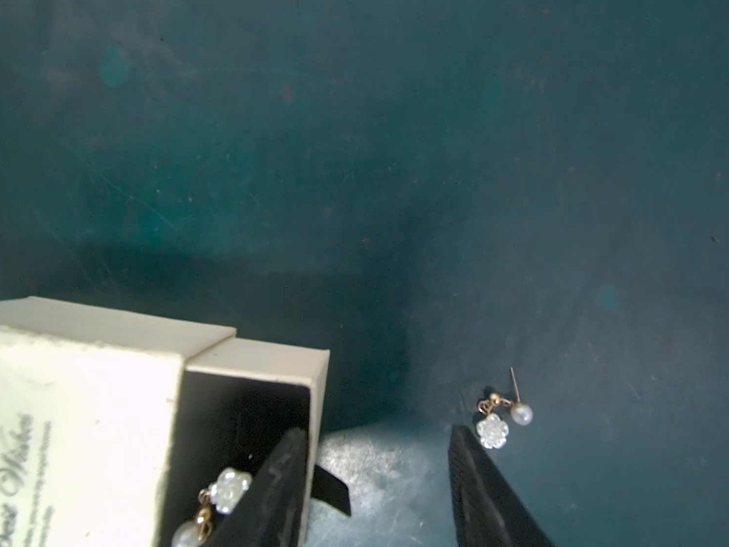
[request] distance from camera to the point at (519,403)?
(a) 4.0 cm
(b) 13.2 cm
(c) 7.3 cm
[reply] b
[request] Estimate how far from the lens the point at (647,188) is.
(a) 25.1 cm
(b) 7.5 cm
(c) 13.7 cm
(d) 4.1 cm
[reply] c
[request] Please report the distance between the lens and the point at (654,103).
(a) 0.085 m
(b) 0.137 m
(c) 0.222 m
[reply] b
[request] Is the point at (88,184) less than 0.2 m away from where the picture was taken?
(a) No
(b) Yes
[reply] b
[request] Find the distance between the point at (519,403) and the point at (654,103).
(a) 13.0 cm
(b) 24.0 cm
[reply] a
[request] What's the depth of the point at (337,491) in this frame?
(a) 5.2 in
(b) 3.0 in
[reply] a
